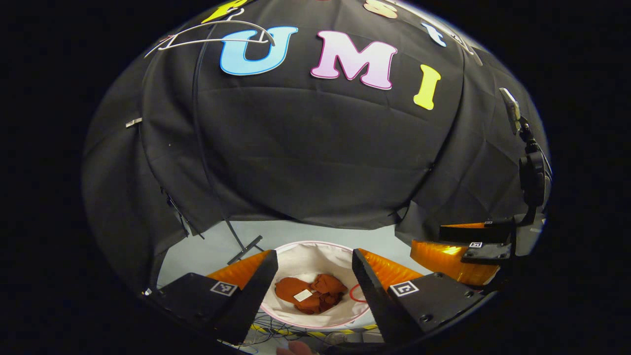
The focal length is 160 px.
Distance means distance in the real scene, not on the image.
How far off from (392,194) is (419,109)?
0.60m

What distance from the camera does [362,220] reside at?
995 millimetres

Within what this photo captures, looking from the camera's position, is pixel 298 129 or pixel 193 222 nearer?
pixel 298 129

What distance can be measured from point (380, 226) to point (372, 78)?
1056 millimetres

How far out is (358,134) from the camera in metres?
0.63

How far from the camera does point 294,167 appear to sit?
0.70 metres

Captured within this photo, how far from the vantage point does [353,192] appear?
2.748ft

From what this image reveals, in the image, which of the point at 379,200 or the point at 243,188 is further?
the point at 379,200

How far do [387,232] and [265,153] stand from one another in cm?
98.5

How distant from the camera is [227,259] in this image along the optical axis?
788 millimetres

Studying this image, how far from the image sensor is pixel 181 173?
2.125ft

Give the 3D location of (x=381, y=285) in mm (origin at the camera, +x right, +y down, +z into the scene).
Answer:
(46, 83, 78)

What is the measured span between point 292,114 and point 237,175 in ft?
1.40

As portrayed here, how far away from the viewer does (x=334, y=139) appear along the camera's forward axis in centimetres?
63.3

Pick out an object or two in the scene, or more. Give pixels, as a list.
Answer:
- white laundry hamper (315, 256)

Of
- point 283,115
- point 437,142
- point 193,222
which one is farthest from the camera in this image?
point 193,222

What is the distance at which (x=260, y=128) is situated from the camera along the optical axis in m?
0.58

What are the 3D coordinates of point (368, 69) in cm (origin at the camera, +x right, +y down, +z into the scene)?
(21.4, -49.6, 44.7)
